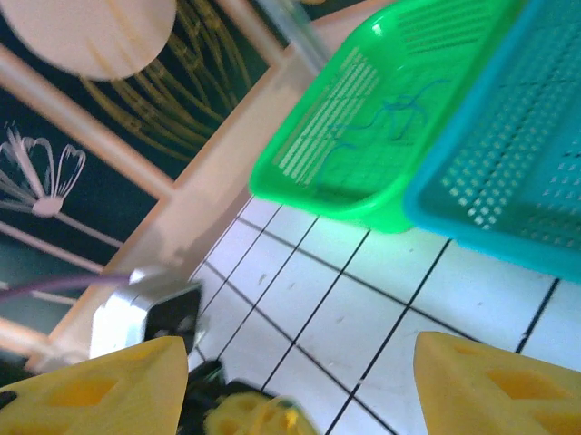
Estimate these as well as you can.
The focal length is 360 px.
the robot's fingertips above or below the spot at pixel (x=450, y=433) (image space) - Above
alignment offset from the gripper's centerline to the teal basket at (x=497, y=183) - Right by 18.3 centimetres, then down by 4.0 centimetres
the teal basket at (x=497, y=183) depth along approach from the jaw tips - 23.5 centimetres
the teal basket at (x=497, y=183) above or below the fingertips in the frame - Above
